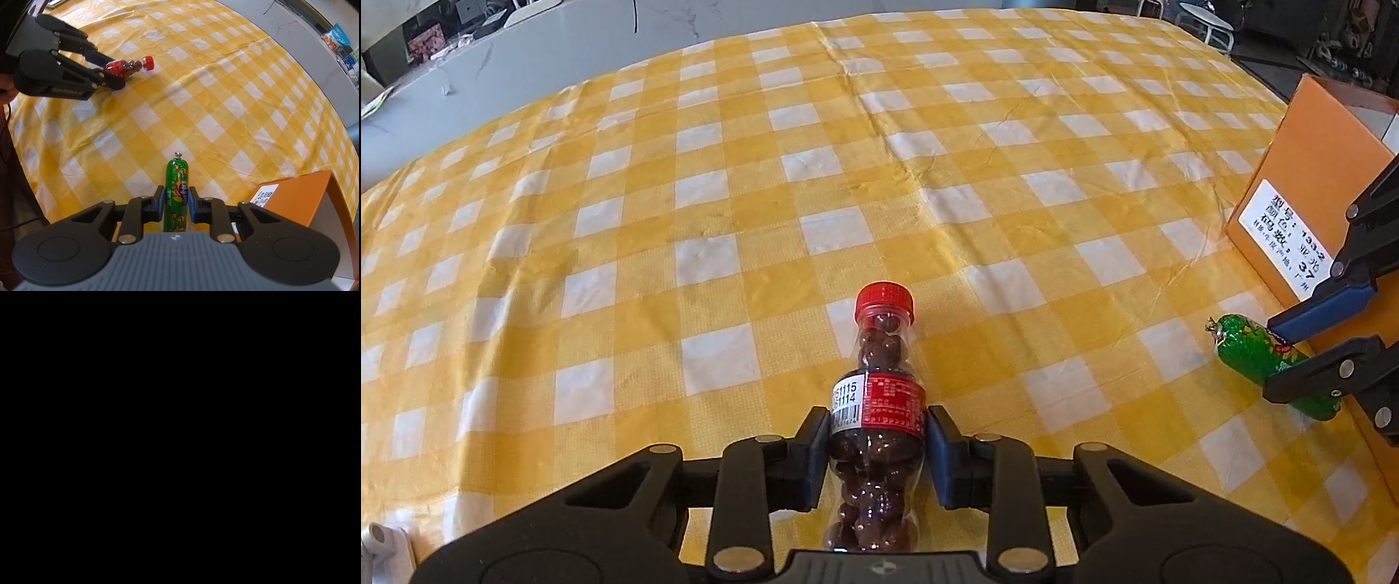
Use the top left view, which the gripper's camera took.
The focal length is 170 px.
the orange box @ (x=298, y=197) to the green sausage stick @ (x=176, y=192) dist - 102 mm
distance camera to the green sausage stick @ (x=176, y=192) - 135 mm
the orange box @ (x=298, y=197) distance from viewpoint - 105 mm
